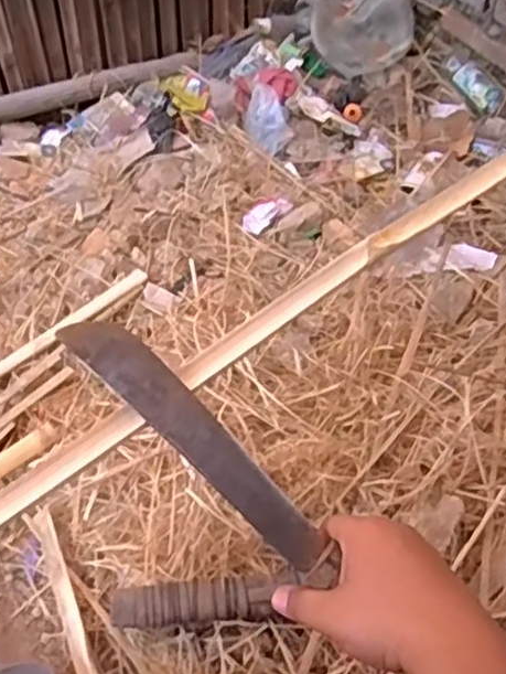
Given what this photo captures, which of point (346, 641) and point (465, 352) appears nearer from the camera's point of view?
point (346, 641)

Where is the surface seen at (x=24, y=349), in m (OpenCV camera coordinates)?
(-0.321, 0.018, 1.021)

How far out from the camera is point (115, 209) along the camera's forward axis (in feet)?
4.055

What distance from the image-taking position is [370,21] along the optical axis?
1.500 metres

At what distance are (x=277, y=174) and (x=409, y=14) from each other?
1.644ft

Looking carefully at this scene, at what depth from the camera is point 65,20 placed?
134.6 centimetres

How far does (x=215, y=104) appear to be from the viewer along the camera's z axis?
1.407m

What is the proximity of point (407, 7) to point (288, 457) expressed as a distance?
1066mm

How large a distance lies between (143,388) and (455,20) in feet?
4.299

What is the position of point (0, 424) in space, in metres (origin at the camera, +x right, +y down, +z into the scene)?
(-0.330, 0.114, 0.941)

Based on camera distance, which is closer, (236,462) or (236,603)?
(236,462)

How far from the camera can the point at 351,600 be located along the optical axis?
0.409 metres

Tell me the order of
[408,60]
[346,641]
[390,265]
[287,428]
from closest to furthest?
[346,641] → [287,428] → [390,265] → [408,60]

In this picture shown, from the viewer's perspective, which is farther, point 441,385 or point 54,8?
point 54,8

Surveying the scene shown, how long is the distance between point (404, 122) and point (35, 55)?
690 mm

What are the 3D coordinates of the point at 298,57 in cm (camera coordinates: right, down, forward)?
(9.2, -56.7, 150.6)

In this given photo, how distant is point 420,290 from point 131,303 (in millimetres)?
438

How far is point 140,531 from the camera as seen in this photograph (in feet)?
2.782

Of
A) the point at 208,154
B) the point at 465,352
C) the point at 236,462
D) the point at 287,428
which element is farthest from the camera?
the point at 208,154

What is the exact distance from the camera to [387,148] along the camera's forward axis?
1.331m

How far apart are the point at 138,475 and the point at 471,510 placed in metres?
0.412

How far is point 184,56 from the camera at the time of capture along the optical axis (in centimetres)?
149.1

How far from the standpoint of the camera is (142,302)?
108.9 centimetres
